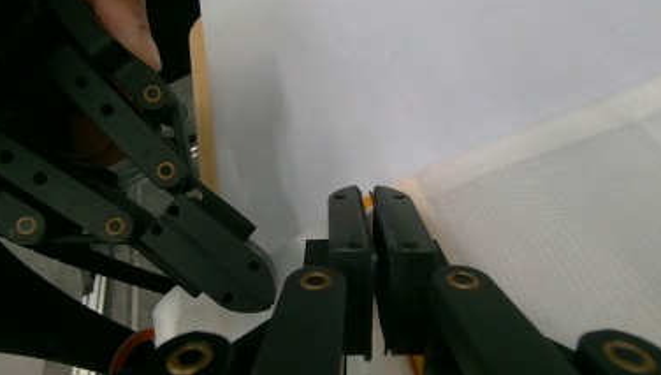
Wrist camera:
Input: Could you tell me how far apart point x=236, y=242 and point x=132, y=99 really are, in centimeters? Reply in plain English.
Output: Measured point to point, point x=236, y=242 and point x=132, y=99 are 5.2 cm apart.
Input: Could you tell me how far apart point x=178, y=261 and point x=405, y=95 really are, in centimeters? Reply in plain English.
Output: Measured point to point, point x=178, y=261 and point x=405, y=95 are 9.9 cm apart.
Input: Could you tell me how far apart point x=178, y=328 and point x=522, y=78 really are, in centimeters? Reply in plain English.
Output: Measured point to point, point x=178, y=328 and point x=522, y=78 are 14.6 cm apart.
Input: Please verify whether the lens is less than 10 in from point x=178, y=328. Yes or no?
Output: Yes.
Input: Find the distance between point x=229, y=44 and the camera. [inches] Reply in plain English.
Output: The camera is separated from point x=229, y=44 by 8.2 in.
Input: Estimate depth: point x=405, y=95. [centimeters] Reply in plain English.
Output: From the viewpoint of this photo, point x=405, y=95 is 14.7 cm away.
